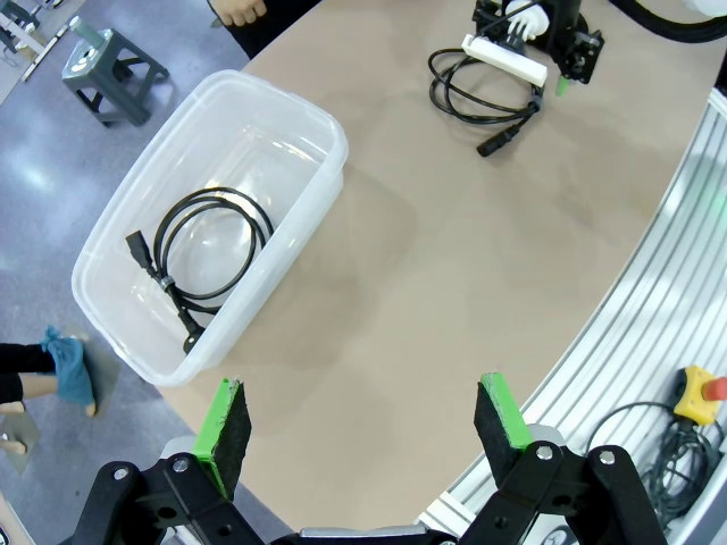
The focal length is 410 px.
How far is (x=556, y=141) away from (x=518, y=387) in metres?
0.317

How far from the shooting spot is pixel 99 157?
1.687 metres

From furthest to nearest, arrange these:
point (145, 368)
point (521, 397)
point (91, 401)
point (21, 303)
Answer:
point (21, 303)
point (91, 401)
point (521, 397)
point (145, 368)

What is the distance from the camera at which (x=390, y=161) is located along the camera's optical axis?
502mm

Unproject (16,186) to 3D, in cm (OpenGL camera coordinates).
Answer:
(-206.1, 56.0, -178.6)

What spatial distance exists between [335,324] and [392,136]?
24.8 centimetres

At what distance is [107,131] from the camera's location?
170.7 cm

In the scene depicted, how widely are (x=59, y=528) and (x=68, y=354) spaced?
3.207ft

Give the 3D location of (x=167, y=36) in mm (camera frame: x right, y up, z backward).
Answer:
(-1037, 1302, -1755)

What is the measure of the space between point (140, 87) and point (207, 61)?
34.4 cm

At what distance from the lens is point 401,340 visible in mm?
463

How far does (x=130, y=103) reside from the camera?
1.511 m

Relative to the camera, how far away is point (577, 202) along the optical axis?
1.515 feet

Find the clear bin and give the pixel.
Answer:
[329,136]

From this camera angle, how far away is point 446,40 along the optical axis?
0.526 metres

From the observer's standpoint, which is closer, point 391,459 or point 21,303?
point 391,459

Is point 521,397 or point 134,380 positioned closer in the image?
point 521,397

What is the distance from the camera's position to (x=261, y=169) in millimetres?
519
